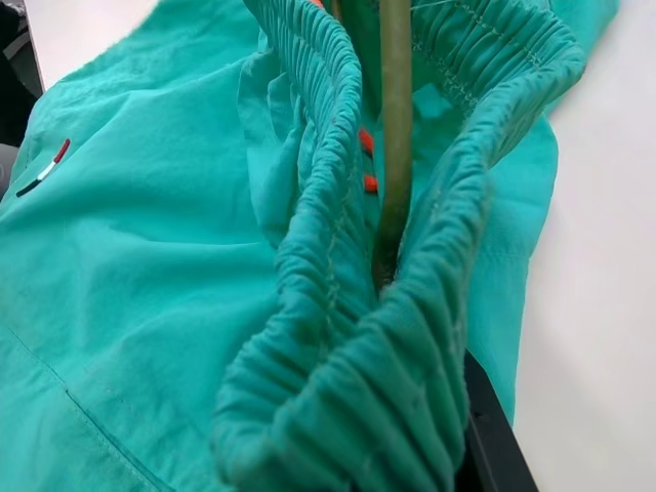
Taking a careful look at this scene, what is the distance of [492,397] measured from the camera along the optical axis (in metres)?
0.072

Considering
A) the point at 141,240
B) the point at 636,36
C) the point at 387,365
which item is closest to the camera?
the point at 387,365

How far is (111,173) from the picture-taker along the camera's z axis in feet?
0.471

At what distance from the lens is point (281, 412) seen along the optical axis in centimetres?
6.1

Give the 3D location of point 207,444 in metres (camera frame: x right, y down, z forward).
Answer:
(-0.029, 0.050, 0.100)

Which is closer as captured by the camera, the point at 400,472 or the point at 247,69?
the point at 400,472

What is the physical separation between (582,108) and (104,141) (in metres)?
0.195

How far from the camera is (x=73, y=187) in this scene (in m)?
0.143

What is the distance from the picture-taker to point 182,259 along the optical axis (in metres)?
0.125

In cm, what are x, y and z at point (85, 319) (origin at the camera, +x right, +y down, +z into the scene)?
(-7.2, 2.3, 12.3)

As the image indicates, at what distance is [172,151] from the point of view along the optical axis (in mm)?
147

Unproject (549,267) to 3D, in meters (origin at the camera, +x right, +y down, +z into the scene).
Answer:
(0.081, 0.008, 0.144)

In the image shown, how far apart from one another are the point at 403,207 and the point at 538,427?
0.100 m

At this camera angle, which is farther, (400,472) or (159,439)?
(159,439)

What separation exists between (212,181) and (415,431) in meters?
0.107

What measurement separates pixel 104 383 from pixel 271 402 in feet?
0.225

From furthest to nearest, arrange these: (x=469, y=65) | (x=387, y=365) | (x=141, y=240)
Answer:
(x=141, y=240), (x=469, y=65), (x=387, y=365)

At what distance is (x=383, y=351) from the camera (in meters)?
0.061

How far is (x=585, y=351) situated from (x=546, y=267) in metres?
0.031

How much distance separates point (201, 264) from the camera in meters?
0.124

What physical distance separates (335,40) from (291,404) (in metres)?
0.077

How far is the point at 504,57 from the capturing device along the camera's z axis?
87 millimetres

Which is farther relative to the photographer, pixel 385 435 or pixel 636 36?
pixel 636 36
